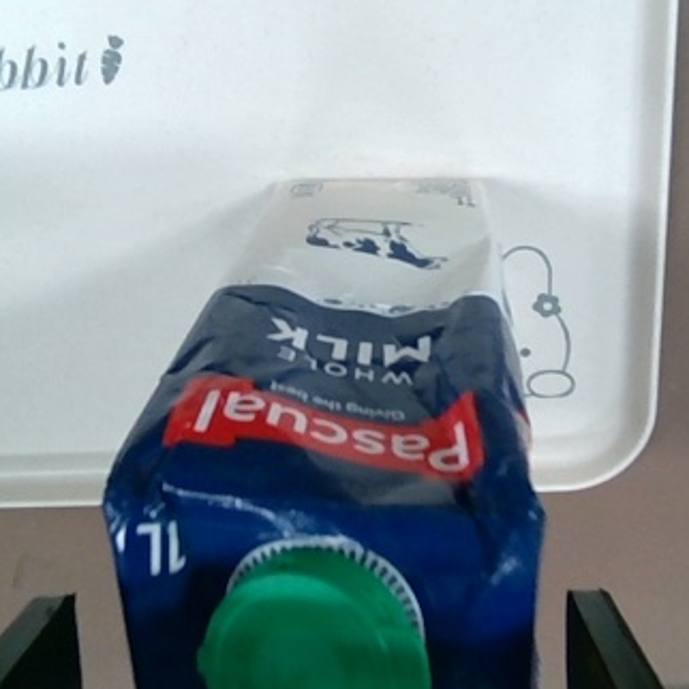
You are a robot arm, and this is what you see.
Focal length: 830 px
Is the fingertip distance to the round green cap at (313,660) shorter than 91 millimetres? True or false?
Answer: True
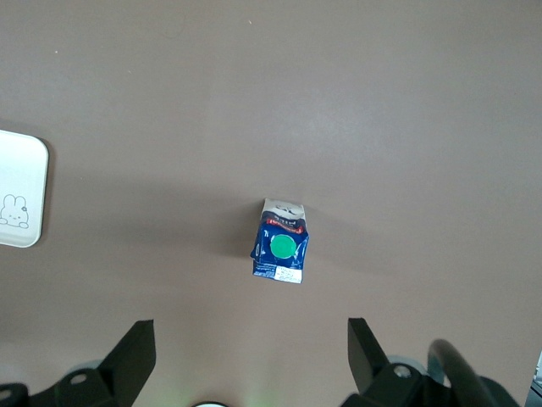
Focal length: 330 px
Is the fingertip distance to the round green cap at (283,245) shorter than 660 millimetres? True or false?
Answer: True
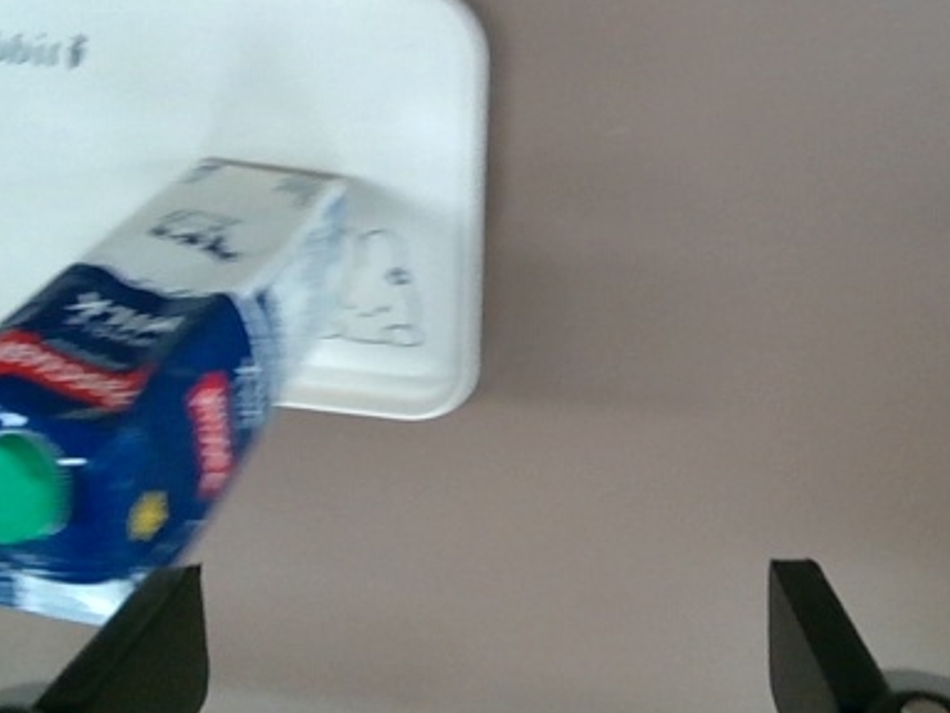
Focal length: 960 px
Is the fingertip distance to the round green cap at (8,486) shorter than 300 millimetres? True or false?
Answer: True
